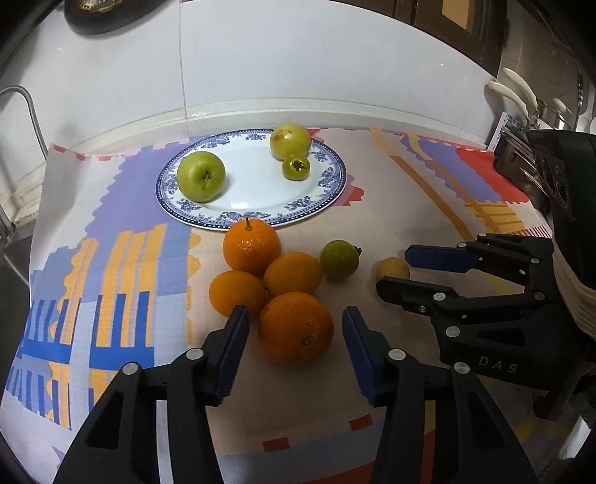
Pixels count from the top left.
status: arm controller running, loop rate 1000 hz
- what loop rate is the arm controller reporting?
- it's reporting a loop rate of 1000 hz.
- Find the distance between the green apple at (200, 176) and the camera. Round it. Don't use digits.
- seven inches
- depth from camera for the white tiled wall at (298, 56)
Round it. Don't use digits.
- ten inches
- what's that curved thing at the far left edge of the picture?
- it's a metal tap over a sink.
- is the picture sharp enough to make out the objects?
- yes, it's reasonably sharp and the objects are easy to make out.
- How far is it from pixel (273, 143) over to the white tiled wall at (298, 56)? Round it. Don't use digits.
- seven inches
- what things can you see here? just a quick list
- fruit, a plate, a patterned cloth, black grippers, a tap, utensils
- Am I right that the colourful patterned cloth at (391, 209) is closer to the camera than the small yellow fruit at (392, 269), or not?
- no
